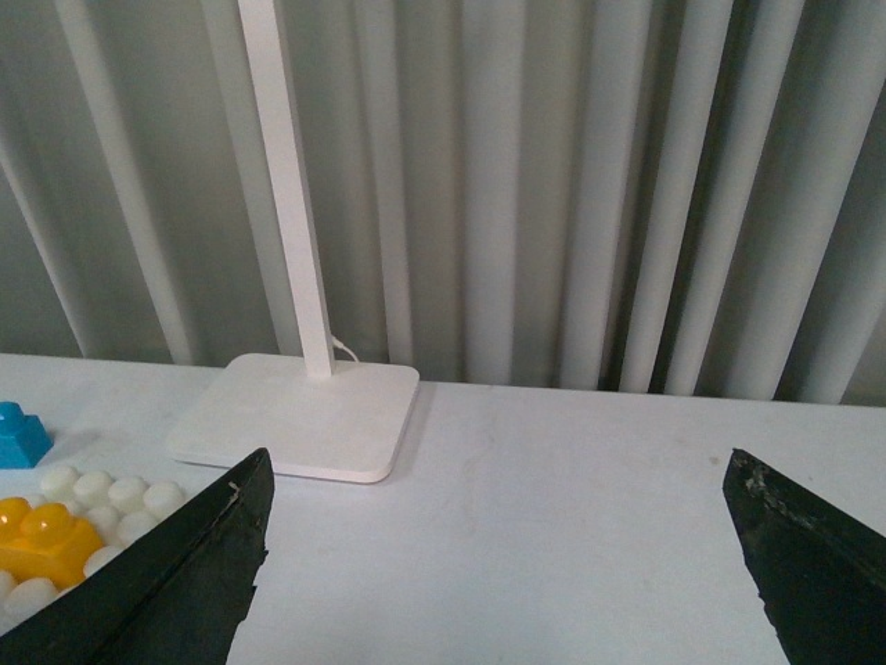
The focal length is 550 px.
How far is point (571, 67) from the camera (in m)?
0.469
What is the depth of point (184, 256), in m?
0.597
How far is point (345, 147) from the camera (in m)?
0.525
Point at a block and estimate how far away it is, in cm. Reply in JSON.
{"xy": [25, 442], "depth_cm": 45.0}
